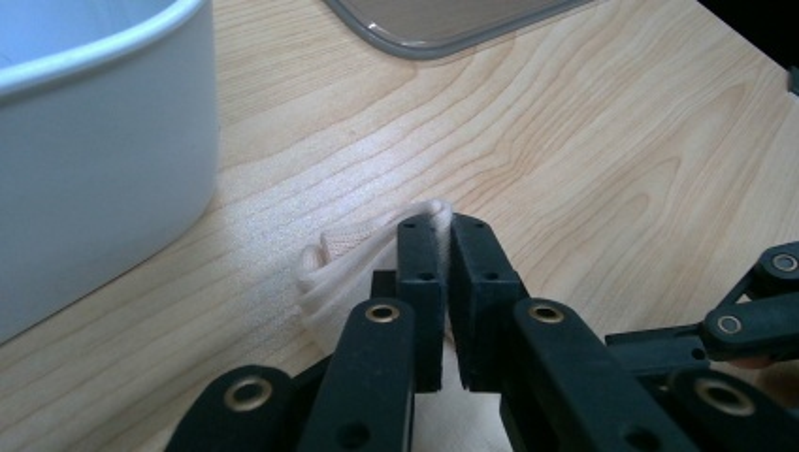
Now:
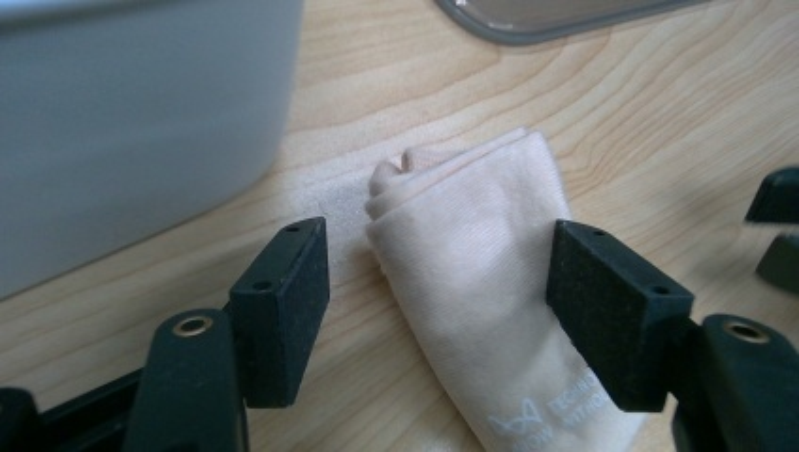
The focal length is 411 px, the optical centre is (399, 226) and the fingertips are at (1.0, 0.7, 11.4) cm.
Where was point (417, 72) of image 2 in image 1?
[340, 96]
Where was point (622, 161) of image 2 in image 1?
[540, 151]
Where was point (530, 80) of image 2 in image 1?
[447, 89]
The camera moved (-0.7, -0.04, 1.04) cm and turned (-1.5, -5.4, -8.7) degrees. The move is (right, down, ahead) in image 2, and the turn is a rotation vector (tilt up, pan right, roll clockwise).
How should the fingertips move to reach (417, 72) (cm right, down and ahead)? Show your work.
Same point in image 1: (340, 96)
Lens distortion: small
Corrected for the turn = (340, 96) rotated by (1.5, 5.4, 8.7) degrees = (400, 80)
Shift in x = 400 - 417 = -17 px
Pixels from centre = 400 - 399 = 1 px
Depth = (focal length * move right - pixels from centre * move ahead) / shift = (411 * (-0.7) - 1 * 1.04) / (-17) = (-287.7 - 1.04) / (-17) = -288.74 / (-17) = 17.0 cm
Right of the camera = (x - centre x) * depth / focal length = (417 - 399) * 17.0 / 411 = 0.7 cm
Down from the camera = (y - centre y) * depth / focal length = (72 - 226) * 17.0 / 411 = -6.4 cm
From the fingertips = (right, down, depth) - fingertips = (0.7, -6.4, 17.0) - (1.0, 0.7, 11.4) = (-0.3, -7.1, 5.6) cm
Between the fingers? no
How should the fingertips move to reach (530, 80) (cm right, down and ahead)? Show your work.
Same point in image 1: (447, 89)
Lens distortion: small
Corrected for the turn = (447, 89) rotated by (1.5, 5.4, 8.7) degrees = (509, 86)
Shift in x = 509 - 530 = -21 px
Pixels from centre = 509 - 399 = 110 px
Depth = (focal length * move right - pixels from centre * move ahead) / shift = (411 * (-0.7) - 110 * 1.04) / (-21) = (-287.7 - 114.4) / (-21) = -402.1 / (-21) = 19.1 cm
Right of the camera = (x - centre x) * depth / focal length = (530 - 399) * 19.1 / 411 = 6.1 cm
Down from the camera = (y - centre y) * depth / focal length = (80 - 226) * 19.1 / 411 = -6.8 cm
From the fingertips = (right, down, depth) - fingertips = (6.1, -6.8, 19.1) - (1.0, 0.7, 11.4) = (5.1, -7.5, 7.7) cm
Between the fingers? no
